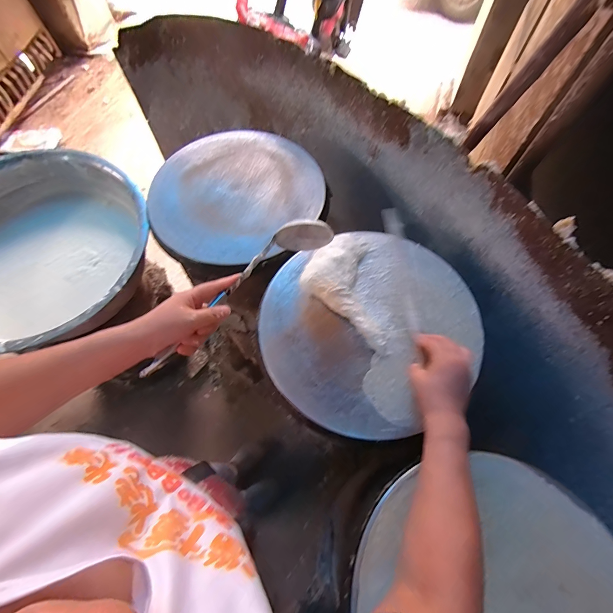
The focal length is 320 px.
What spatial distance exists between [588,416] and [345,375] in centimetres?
43.3

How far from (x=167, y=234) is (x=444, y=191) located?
575 mm

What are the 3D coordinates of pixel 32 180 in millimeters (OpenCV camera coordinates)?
(-797, -368, 925)

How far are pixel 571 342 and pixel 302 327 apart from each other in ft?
1.489

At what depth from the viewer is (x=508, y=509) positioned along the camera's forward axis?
44.3 cm

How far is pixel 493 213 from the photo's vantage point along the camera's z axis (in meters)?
0.566

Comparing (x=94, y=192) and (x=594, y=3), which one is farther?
(x=94, y=192)

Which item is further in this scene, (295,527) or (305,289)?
(295,527)

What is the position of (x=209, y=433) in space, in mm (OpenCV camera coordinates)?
(-404, 530, 1323)

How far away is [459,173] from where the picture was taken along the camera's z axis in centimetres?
59.5

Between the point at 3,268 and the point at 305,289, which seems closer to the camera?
the point at 305,289

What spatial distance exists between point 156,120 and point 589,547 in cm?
135.6

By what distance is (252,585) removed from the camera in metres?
0.248

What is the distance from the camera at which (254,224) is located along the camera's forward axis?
647mm

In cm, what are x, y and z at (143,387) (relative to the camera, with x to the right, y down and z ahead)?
(-70.0, 35.0, 136.9)

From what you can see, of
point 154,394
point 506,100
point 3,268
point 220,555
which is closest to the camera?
point 220,555

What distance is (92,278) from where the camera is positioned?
847 mm

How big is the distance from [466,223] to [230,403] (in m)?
1.129

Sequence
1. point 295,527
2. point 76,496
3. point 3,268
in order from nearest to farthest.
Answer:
point 76,496
point 3,268
point 295,527

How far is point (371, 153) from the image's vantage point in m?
0.783

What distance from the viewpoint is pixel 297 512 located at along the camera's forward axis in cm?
116.7

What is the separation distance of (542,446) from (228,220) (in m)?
0.791

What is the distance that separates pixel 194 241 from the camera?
2.130 feet
